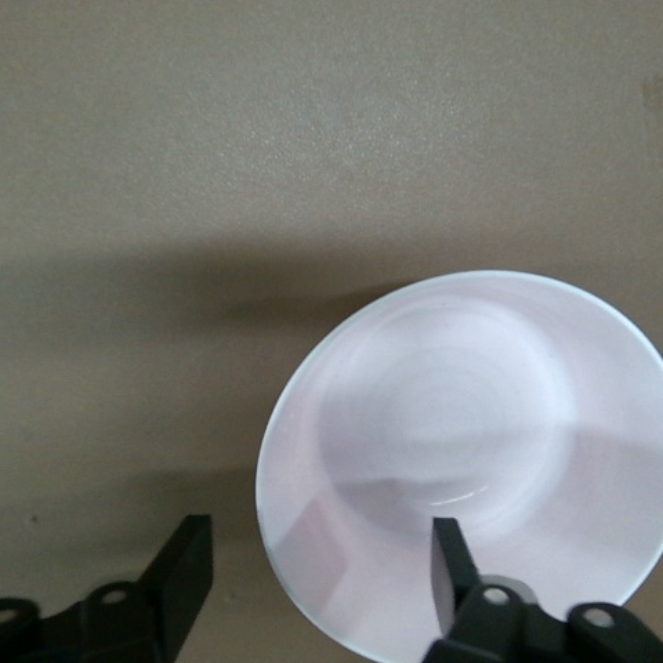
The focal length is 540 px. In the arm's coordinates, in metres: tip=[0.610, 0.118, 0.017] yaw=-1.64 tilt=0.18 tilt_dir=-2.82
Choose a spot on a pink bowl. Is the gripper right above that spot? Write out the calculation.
Pink bowl: at (474, 456)
Where the gripper would land: (321, 533)
Error right in the picture ≈ 0.054 m
Error up in the picture ≈ 0.013 m
Picture right, in the arm's axes = (cos(yaw), sin(yaw)) = (cos(-1.64), sin(-1.64)) = (-0.069, -0.998)
Picture up, in the arm's axes = (-sin(yaw), cos(yaw)) = (0.998, -0.069)
Move = error right * picture right + error up * picture up = 0.054 * (-0.069, -0.998) + 0.013 * (0.998, -0.069) = (0.009, -0.055) m
New position = tip + move = (0.610, 0.118) + (0.009, -0.055) = (0.619, 0.063) m
Length of the move = sqrt(0.009^2 + (-0.055)^2) = 0.056 m
Lined up (within 0.02 m)? 0.056 >= 0.02, so no
